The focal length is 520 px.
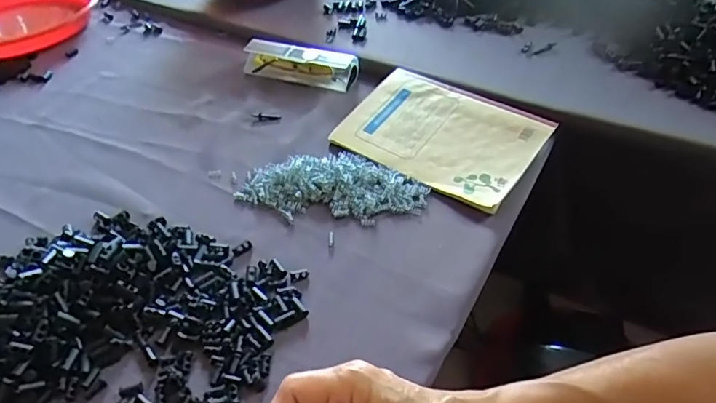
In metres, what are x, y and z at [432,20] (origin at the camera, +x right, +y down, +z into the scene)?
(0.110, -0.268, 0.767)

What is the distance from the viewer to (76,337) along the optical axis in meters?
0.413

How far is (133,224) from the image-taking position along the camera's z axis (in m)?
0.506

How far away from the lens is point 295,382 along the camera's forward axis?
0.966ft

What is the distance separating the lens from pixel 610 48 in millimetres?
696

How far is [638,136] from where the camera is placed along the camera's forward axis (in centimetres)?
56.5

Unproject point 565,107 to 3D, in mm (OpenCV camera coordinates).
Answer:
(280, -127, 699)

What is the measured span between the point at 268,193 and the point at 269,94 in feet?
0.669

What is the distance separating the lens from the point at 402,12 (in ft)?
2.617

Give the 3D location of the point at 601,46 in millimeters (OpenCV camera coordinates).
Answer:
(326, -207, 696)

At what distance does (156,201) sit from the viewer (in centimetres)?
54.6

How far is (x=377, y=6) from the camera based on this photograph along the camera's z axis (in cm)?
81.1

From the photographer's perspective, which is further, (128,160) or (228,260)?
(128,160)

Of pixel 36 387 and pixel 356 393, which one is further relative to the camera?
pixel 36 387

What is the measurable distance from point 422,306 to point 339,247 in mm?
98

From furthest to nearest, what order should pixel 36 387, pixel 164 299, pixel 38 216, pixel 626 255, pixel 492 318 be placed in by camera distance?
pixel 492 318 > pixel 626 255 > pixel 38 216 > pixel 164 299 > pixel 36 387

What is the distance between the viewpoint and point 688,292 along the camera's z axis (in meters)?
0.761

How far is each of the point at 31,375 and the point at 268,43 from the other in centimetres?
48.9

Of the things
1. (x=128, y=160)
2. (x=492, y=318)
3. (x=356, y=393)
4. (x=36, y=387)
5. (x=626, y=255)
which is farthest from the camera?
(x=492, y=318)

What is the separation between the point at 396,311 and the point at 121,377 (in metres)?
0.221

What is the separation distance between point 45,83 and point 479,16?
63.6 centimetres

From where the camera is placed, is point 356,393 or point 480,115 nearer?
point 356,393

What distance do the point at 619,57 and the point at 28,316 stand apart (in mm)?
705
